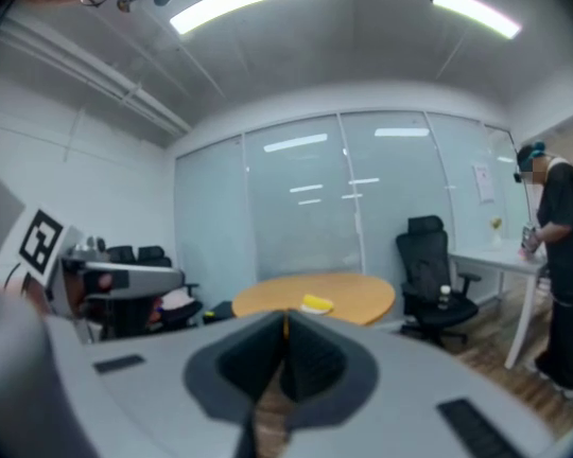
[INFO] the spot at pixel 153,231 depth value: 65.8 in
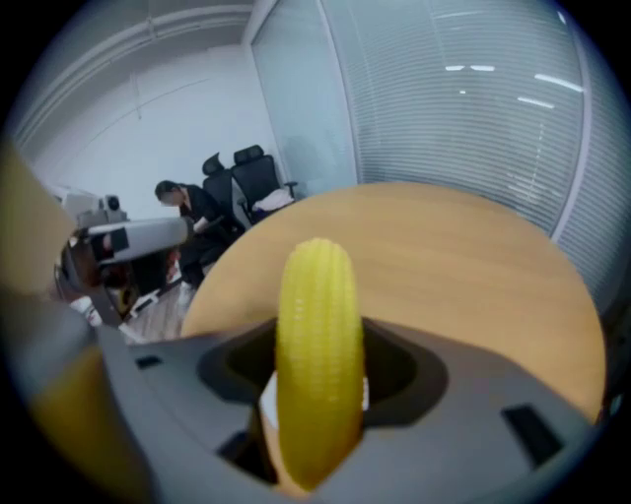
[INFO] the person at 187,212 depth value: 40.1 in
